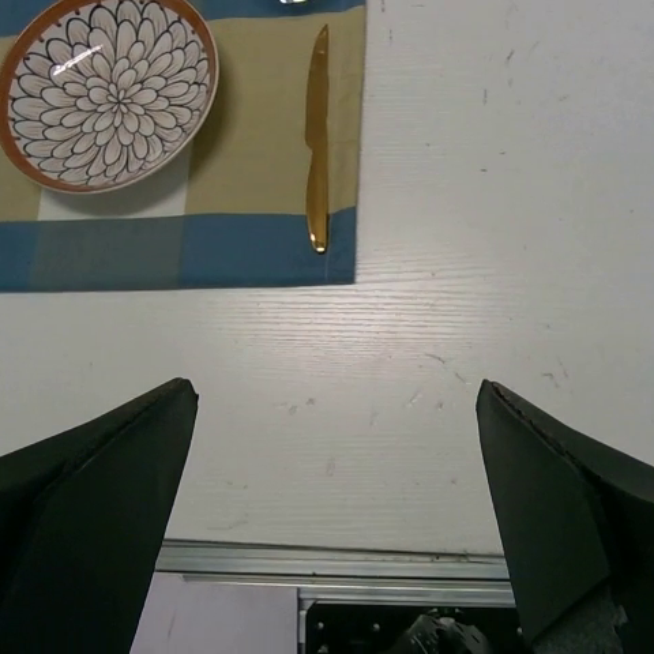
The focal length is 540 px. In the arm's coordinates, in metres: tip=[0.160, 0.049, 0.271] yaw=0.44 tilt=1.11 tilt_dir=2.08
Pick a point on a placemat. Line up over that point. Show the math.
Placemat: at (215, 218)
Spot straight below the gripper: (394, 432)
Offset right in the picture: about -0.149 m
Offset up in the picture: about 0.177 m
Picture right, in the arm's axes = (cos(yaw), sin(yaw)) = (cos(0.44), sin(0.44)) = (0.905, 0.426)
Picture up, in the arm's axes = (-sin(yaw), cos(yaw)) = (-0.426, 0.905)
Move = offset right * picture right + offset up * picture up = -0.149 * (0.905, 0.426) + 0.177 * (-0.426, 0.905) = (-0.210, 0.097) m
New position = tip + move = (0.160, 0.049) + (-0.210, 0.097) = (-0.050, 0.146) m
Length of the move = sqrt((-0.210)^2 + 0.097^2) = 0.231 m
Lined up before moving (within 0.02 m)? 0.231 >= 0.02, so no
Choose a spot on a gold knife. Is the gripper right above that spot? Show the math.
Gold knife: at (319, 74)
Spot straight below the gripper: (394, 432)
Offset right in the picture: about -0.063 m
Offset up in the picture: about 0.310 m
Picture right, in the arm's axes = (cos(yaw), sin(yaw)) = (cos(0.44), sin(0.44)) = (0.905, 0.426)
Picture up, in the arm's axes = (-sin(yaw), cos(yaw)) = (-0.426, 0.905)
Move = offset right * picture right + offset up * picture up = -0.063 * (0.905, 0.426) + 0.310 * (-0.426, 0.905) = (-0.189, 0.254) m
New position = tip + move = (0.160, 0.049) + (-0.189, 0.254) = (-0.029, 0.303) m
Length of the move = sqrt((-0.189)^2 + 0.254^2) = 0.317 m
Lined up (within 0.02 m)? 0.317 >= 0.02, so no
